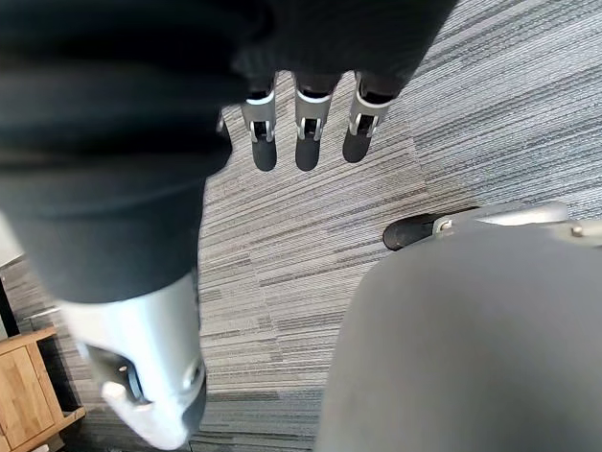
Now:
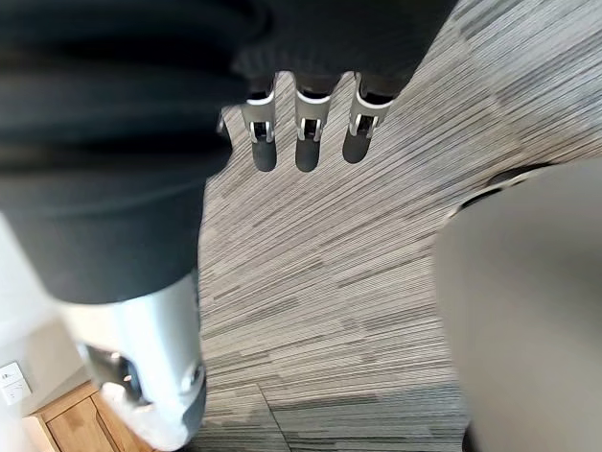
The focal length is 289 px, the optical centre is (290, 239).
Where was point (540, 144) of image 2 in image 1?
[440, 188]
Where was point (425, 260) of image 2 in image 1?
[338, 272]
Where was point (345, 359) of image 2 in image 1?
[255, 356]
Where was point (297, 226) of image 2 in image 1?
[231, 221]
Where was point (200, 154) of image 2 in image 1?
on the gripper
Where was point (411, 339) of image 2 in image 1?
[316, 342]
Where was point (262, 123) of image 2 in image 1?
on the gripper
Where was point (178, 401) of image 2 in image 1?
on the gripper
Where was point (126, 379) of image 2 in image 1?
on the gripper
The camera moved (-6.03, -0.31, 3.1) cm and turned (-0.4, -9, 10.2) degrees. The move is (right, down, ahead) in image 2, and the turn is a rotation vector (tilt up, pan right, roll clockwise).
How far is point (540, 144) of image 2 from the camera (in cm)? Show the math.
Same point in image 1: (440, 188)
Lens distortion: small
Corrected for the turn = (440, 188) rotated by (0.4, 9, -10.2) degrees = (490, 148)
Disparity in x = 490 - 540 = -50 px
Pixels from centre = 490 - 290 = 200 px
Depth = (focal length × move right - pixels from centre × move ahead) / disparity = (289 × (-6.03) - 200 × 3.1) / (-50) = (-1742.67 - 620) / (-50) = -2362.67 / (-50) = 47.3 cm
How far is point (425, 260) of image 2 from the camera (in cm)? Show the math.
Same point in image 1: (338, 272)
Lens distortion: small
Corrected for the turn = (338, 272) rotated by (0.4, 9, -10.2) degrees = (391, 258)
Disparity in x = 391 - 425 = -34 px
Pixels from centre = 391 - 290 = 101 px
Depth = (focal length × move right - pixels from centre × move ahead) / disparity = (289 × (-6.03) - 101 × 3.1) / (-34) = (-1742.67 - 313.1) / (-34) = -2055.77 / (-34) = 60.5 cm
